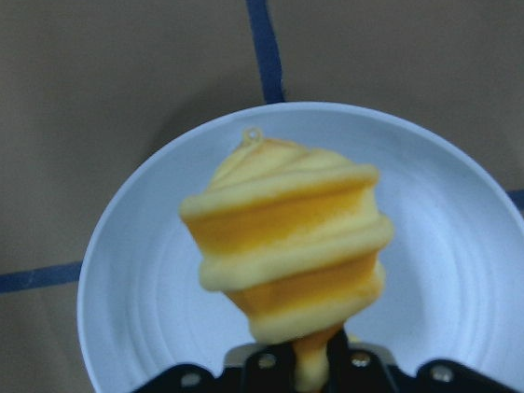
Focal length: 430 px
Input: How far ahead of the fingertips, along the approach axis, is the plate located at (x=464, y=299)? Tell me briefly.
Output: 0.033 metres.
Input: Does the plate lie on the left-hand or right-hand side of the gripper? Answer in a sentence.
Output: The answer is right.
